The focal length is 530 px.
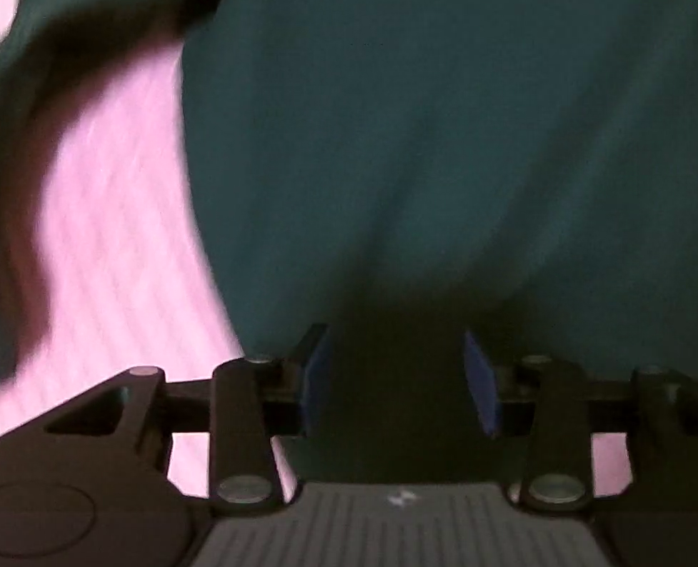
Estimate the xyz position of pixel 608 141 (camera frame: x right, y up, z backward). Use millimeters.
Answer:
(114, 62, -214)

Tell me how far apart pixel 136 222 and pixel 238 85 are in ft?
0.250

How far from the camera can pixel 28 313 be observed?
0.230 m

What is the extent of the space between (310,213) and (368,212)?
24 millimetres

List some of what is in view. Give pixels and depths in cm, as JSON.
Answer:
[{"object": "dark green long-sleeved sweatshirt", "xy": [455, 53], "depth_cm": 22.0}, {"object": "pink bed cover", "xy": [112, 267], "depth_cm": 22.8}]

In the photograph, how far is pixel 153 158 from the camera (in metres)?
0.228

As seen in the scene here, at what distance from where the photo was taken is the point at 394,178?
0.721 ft

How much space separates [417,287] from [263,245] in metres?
0.066

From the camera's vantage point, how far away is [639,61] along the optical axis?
213mm

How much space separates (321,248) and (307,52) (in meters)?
0.087

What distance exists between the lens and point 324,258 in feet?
0.727

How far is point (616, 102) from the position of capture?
8.42 inches

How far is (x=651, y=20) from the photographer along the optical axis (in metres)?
0.213

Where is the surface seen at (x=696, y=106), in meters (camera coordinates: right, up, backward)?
(0.168, 0.084, -0.212)

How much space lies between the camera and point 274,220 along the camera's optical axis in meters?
0.224
